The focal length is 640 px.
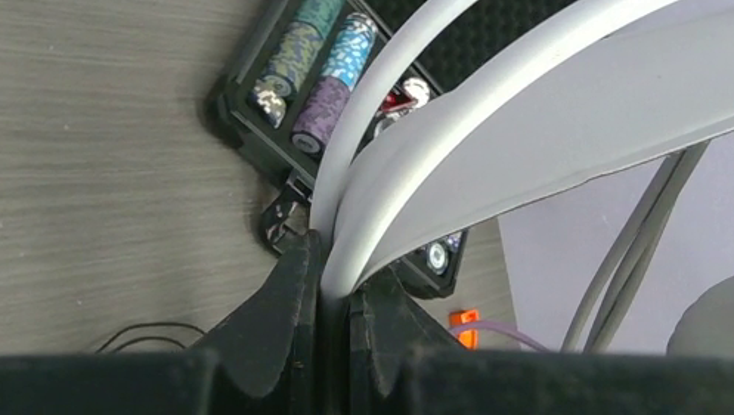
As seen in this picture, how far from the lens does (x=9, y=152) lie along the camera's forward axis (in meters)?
0.441

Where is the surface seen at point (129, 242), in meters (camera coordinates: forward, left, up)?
(0.498, 0.188, -0.028)

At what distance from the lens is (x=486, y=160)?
11.6 centimetres

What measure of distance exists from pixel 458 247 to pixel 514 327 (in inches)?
8.82

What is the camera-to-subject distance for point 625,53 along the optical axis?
0.116m

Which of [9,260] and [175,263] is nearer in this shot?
[9,260]

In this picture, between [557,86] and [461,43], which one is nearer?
[557,86]

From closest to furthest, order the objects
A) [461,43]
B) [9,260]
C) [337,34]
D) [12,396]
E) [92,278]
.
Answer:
[12,396]
[9,260]
[92,278]
[337,34]
[461,43]

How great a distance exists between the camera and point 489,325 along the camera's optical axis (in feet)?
2.735

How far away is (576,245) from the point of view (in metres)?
0.846

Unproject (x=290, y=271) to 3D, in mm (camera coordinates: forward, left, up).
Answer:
(115, 14, -11)

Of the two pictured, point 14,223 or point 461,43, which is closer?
point 14,223

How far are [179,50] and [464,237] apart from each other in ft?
1.221

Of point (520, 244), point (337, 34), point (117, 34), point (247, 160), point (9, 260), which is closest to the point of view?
point (9, 260)

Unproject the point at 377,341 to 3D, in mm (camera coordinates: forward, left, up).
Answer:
(84, -1, -17)

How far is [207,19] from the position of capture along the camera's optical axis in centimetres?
58.7

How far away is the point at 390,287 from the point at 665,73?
6.1 centimetres

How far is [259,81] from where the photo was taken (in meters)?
0.550

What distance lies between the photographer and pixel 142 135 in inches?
20.48

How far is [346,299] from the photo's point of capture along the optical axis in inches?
4.16

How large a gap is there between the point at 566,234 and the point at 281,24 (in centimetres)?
48.0

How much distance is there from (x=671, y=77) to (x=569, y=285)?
2.565 feet
